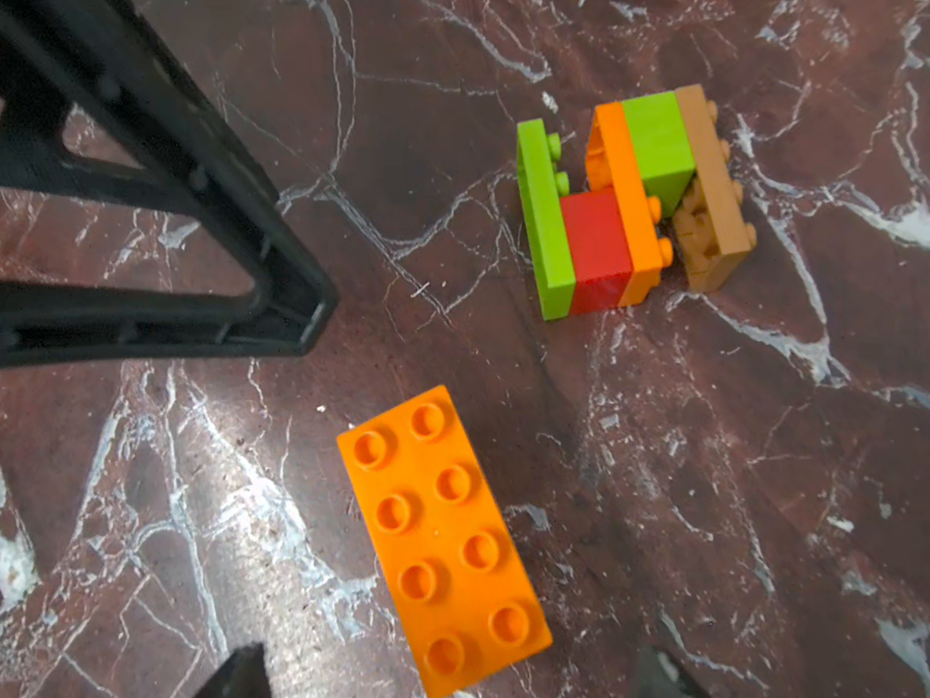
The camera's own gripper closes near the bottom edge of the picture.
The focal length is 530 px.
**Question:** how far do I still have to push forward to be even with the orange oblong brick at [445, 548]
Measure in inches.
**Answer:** 1.4

